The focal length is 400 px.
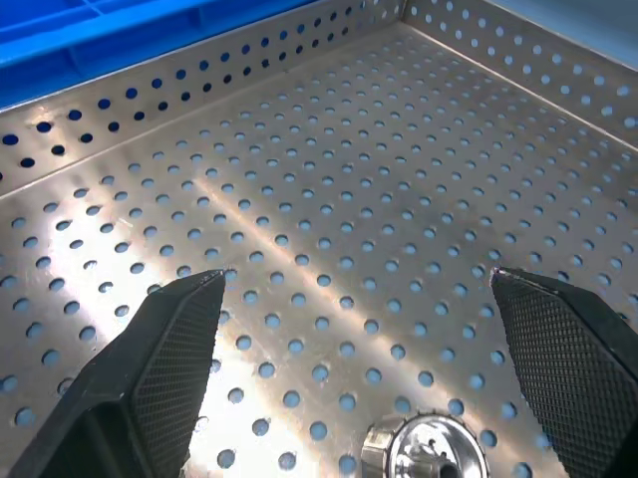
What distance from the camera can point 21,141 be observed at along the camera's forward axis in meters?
0.203

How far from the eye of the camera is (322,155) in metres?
0.257

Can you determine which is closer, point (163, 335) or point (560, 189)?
point (163, 335)

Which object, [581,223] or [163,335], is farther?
[581,223]

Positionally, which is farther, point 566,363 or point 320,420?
point 320,420

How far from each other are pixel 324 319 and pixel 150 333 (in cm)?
12.9

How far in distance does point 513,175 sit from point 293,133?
149 millimetres

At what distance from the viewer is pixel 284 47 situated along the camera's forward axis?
29.0 centimetres

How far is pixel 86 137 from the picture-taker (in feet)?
0.742

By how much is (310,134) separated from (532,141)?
16.2cm

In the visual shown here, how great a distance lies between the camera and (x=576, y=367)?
2.76 inches

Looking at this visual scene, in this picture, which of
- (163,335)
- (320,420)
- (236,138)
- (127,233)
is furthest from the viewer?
(236,138)

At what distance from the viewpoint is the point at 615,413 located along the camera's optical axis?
0.061m

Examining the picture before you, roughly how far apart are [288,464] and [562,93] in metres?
0.324

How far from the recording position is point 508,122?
0.296m

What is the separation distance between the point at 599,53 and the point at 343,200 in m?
0.216

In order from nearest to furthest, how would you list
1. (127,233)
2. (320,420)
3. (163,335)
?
(163,335) < (320,420) < (127,233)

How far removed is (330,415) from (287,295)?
59mm

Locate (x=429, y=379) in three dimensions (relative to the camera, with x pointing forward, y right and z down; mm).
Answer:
(176, 51, 62)

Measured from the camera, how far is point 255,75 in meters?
0.288

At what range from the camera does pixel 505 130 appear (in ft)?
0.951

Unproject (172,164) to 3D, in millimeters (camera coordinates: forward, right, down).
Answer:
(238, -86, -46)

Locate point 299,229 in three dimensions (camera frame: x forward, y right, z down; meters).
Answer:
(0.220, -0.008, -0.006)
